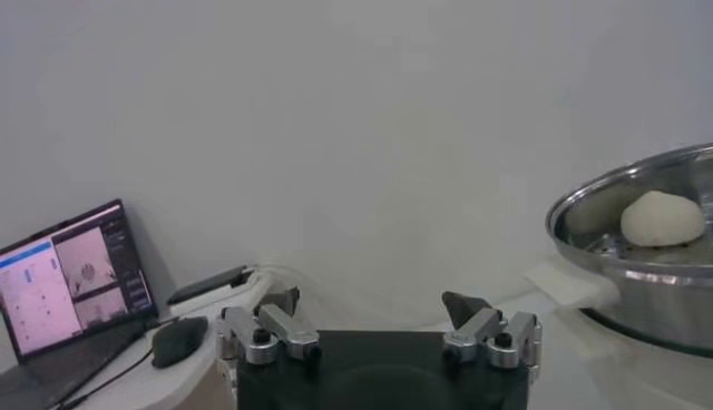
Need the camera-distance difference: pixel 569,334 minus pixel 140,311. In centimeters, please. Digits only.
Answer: -36.8
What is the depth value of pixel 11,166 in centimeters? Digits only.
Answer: 76.3
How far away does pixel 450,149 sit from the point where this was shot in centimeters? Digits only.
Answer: 63.9
